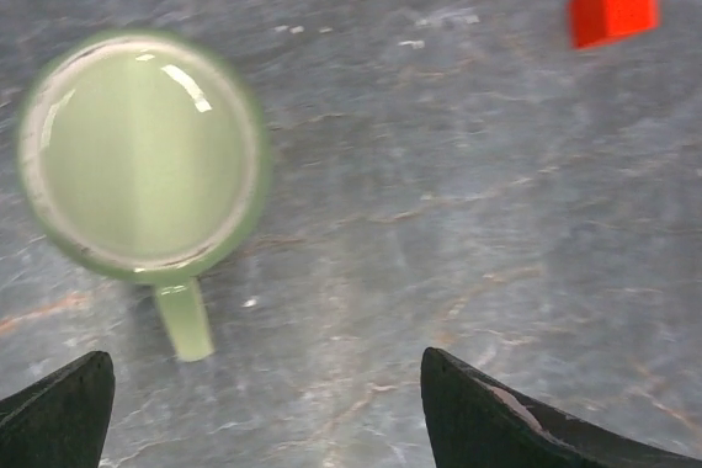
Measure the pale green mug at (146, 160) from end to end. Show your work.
True size ≈ 7.7 cm
Opposite edges: (46, 68), (238, 245)
Size in the image = sqrt((238 - 46)^2 + (245 - 68)^2) = 261 px
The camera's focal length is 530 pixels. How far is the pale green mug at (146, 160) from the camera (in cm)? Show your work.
Distance from the camera = focal length * true size / size in the image = 530 * 7.7 / 261 = 15.6 cm
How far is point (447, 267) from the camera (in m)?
0.28
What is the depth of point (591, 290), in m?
0.30
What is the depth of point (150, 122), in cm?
16.3
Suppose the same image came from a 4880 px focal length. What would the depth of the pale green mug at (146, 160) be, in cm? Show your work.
Distance from the camera = focal length * true size / size in the image = 4880 * 7.7 / 261 = 144.0 cm
